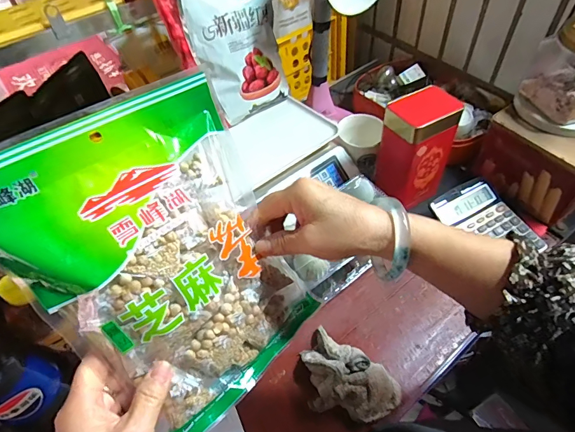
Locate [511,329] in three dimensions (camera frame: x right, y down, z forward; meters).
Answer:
(0.179, 0.091, 0.289)

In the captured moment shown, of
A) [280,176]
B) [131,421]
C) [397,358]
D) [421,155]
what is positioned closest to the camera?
[131,421]

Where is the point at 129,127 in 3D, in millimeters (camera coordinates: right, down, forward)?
(-108, -60, 277)

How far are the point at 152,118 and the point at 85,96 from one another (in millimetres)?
575

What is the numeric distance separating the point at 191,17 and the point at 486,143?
0.480 meters

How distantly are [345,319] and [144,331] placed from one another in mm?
330

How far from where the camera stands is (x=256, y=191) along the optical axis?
0.644m

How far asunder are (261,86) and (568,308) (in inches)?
20.79

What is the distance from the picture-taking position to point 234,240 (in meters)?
0.305

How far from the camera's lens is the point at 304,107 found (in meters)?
0.681

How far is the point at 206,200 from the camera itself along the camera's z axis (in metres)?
0.304

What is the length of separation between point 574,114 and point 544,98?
46mm

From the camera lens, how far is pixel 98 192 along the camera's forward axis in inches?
10.41

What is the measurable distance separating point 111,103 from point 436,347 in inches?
18.43

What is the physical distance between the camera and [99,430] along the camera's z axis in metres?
0.244

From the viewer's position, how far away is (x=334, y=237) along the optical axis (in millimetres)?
290

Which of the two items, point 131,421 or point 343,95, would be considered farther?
point 343,95

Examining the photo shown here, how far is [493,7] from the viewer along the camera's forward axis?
2.123ft

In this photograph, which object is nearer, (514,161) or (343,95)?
(514,161)

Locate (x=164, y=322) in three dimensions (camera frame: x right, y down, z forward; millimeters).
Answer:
(-87, 77, 277)

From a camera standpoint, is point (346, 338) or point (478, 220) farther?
point (478, 220)

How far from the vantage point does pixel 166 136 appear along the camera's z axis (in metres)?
0.297

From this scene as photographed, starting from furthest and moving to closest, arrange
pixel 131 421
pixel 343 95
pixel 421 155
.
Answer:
pixel 343 95, pixel 421 155, pixel 131 421
